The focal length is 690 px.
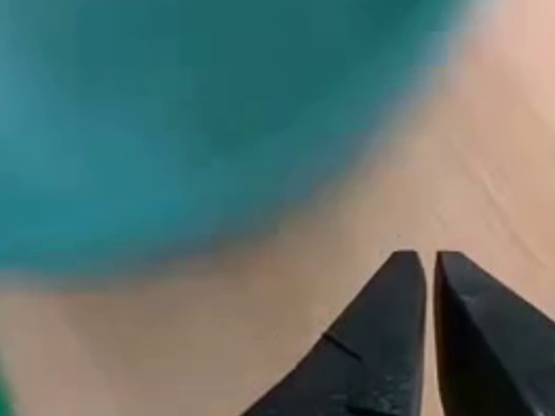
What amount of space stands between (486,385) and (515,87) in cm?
10.1

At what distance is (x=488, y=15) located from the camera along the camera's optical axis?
166 millimetres

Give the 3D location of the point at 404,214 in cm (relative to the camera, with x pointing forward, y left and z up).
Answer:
(15.2, -2.9, -0.1)

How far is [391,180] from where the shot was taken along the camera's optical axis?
0.156 metres

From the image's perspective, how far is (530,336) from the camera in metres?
0.074

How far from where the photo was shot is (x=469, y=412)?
83 millimetres

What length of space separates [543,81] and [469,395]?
3.92 inches

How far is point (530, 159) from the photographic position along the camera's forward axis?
15.0cm

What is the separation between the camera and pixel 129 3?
0.179 m

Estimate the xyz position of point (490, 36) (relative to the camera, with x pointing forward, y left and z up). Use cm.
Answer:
(16.4, -5.3, 4.2)

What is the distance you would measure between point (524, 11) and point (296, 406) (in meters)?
0.135

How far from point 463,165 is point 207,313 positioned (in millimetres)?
66

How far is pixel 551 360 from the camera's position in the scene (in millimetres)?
69

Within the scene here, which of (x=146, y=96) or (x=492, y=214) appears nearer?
(x=492, y=214)

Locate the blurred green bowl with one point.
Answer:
(85, 7)

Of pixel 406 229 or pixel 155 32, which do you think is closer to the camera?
pixel 406 229

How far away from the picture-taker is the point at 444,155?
155mm
